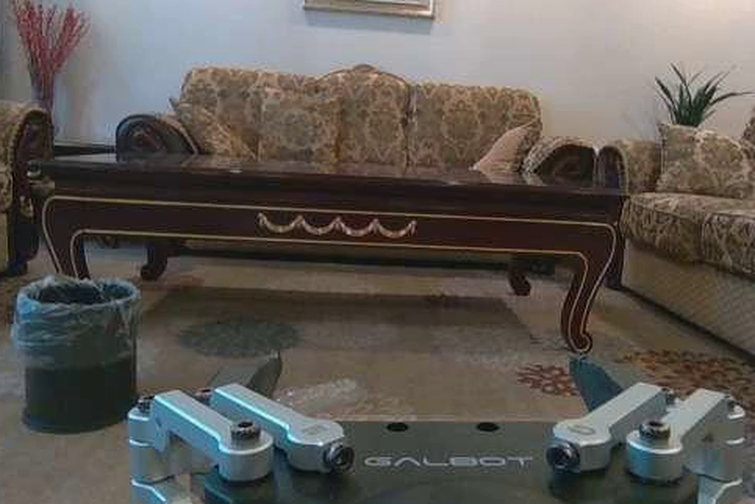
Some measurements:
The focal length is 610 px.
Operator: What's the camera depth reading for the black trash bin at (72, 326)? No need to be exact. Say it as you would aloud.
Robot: Forty-seven inches
